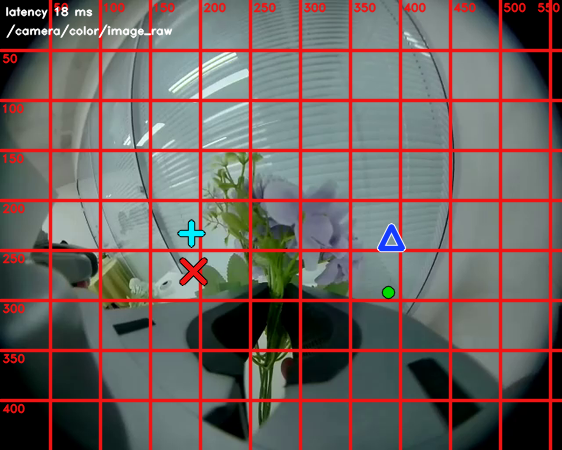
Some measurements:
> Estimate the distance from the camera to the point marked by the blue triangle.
30.4 centimeters.
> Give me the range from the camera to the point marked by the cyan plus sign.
45.6 centimeters.
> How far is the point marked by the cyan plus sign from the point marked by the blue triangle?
66.5 centimeters.
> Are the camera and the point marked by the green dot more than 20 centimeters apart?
Yes.
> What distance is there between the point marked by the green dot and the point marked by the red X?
82.8 centimeters.
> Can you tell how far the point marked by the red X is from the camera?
54.9 centimeters.
